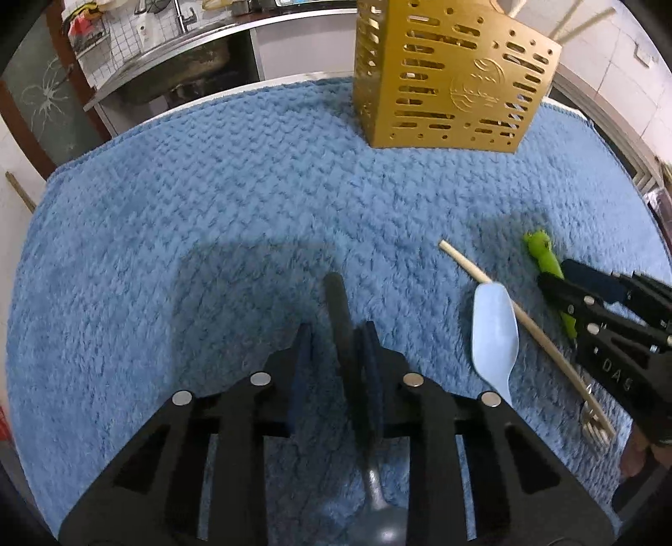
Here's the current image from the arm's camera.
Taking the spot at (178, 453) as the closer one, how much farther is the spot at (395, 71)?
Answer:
By about 8.0 centimetres.
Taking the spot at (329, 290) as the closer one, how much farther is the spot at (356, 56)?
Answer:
By about 3.1 centimetres.
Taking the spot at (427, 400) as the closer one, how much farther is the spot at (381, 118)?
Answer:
By about 9.3 centimetres.
